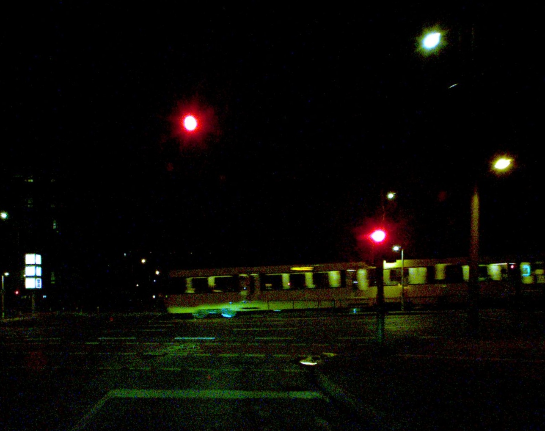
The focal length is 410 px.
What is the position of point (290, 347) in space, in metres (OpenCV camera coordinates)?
(0.58, 3.93, 12.34)

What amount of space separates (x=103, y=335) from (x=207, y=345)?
597cm

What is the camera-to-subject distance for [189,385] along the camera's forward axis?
21.9ft

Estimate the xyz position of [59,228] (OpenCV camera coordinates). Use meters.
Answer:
(-33.91, 1.46, 62.18)

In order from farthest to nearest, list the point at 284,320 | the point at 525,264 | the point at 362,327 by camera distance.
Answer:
the point at 525,264 → the point at 284,320 → the point at 362,327

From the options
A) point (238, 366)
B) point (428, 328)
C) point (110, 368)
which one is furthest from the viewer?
point (428, 328)

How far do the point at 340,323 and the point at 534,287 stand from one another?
15716 mm

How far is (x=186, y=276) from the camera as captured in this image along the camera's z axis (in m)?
27.7

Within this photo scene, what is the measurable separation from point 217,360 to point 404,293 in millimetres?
20716

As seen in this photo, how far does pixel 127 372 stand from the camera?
25.5ft

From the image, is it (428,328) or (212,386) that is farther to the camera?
(428,328)

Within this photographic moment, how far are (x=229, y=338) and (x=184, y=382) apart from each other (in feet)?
25.9

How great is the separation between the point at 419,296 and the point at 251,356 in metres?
21.0

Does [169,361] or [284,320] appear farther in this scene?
[284,320]

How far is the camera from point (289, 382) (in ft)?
23.7

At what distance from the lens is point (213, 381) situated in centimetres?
702

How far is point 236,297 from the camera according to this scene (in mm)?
27679

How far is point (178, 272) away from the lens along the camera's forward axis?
27721 mm

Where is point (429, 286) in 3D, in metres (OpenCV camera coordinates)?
(10.24, 4.72, 28.82)

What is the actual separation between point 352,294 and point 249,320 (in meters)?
8.17

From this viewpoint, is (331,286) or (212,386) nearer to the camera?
(212,386)

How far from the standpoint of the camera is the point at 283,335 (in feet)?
52.2

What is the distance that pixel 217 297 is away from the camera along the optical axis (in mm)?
27597
